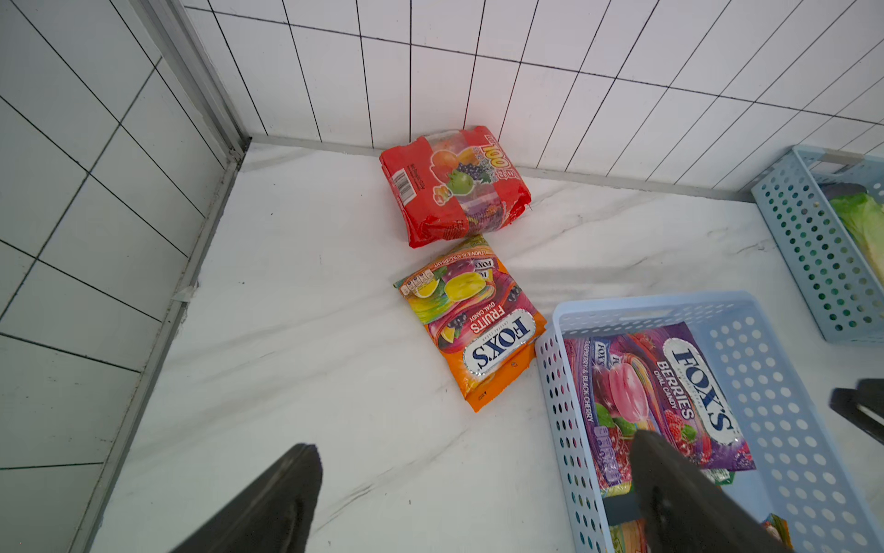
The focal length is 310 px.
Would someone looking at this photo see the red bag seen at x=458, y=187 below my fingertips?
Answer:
no
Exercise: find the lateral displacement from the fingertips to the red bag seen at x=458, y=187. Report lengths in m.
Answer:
right by 0.005
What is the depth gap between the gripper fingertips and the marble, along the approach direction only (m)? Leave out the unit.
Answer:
0.191
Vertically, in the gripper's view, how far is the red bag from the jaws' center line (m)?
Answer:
up by 0.009
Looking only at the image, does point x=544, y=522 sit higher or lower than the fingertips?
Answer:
lower
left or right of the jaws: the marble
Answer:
left
